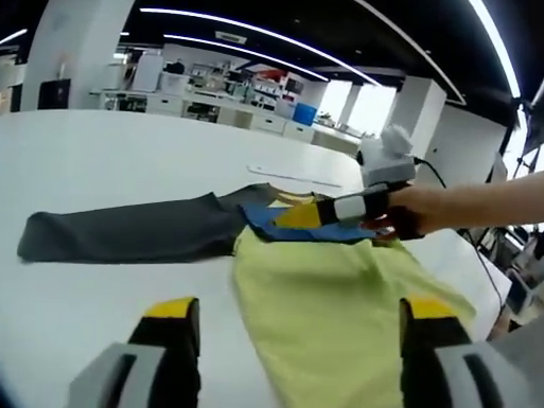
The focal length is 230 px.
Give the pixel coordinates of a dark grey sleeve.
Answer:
(130,229)

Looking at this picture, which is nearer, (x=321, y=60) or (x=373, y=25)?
(x=373, y=25)

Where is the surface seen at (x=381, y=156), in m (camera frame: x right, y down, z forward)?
(0.131, -0.059, 0.245)

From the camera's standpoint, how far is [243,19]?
3587 mm

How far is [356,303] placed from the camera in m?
0.243

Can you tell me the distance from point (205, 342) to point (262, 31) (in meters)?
5.415

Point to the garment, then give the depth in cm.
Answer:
(321, 298), 24.1 cm

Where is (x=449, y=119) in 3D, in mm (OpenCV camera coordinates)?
(4059, -2052, 3736)

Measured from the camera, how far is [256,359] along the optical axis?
159 mm

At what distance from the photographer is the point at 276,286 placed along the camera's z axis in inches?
9.56

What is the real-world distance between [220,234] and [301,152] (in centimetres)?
74.5

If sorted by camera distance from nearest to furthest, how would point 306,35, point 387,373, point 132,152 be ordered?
1. point 387,373
2. point 132,152
3. point 306,35

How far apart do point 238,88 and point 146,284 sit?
6.185 metres

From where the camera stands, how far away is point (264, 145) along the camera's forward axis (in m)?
0.880

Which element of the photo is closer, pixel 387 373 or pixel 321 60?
pixel 387 373

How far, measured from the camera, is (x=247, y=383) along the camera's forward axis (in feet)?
0.447

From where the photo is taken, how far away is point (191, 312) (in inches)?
3.62

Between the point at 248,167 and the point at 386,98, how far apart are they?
597.0cm

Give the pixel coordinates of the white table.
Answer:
(77, 171)

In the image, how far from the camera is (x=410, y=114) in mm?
3631
